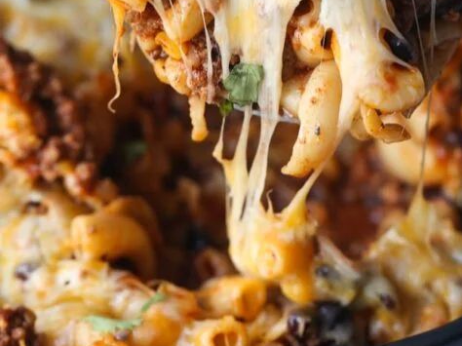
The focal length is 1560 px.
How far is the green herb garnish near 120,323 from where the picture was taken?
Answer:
Depth: 40.5 cm.
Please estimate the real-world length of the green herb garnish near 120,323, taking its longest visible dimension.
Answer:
Around 2.0 cm, longest side.
